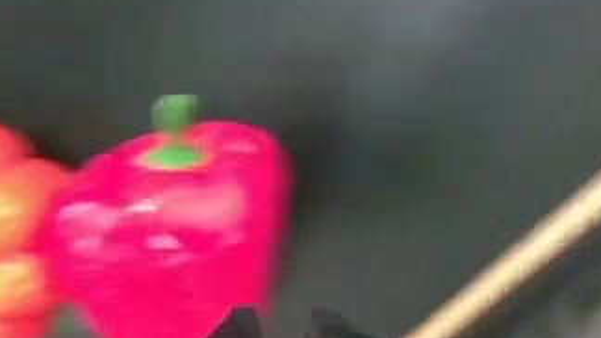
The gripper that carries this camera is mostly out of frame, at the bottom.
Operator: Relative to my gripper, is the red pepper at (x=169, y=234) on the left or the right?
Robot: Left.
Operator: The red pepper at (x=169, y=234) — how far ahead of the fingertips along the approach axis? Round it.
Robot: 6 cm.
